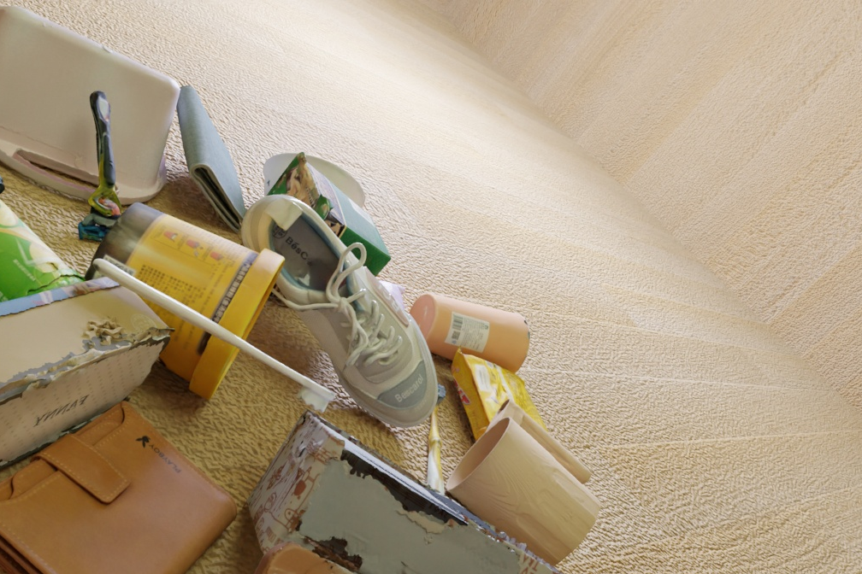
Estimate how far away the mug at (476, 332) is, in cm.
86.6
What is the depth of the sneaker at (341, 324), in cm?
65.5
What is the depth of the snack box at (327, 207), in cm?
77.4
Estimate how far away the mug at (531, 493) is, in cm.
68.6
